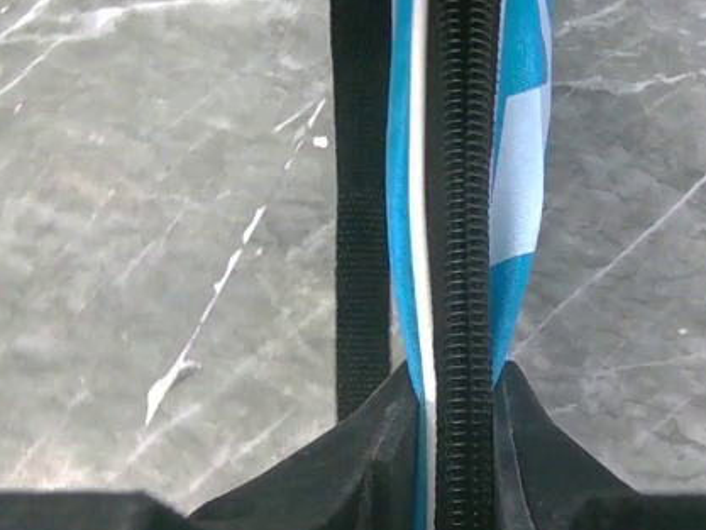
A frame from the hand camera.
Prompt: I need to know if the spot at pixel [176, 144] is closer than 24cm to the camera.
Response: no

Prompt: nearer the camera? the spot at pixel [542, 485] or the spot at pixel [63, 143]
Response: spot at pixel [542, 485]

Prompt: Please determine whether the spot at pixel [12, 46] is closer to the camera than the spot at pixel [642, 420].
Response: no

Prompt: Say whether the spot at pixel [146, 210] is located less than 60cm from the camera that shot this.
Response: yes

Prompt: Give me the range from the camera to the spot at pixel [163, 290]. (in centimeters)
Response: 36

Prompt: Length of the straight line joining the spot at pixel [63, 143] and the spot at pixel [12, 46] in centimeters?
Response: 5

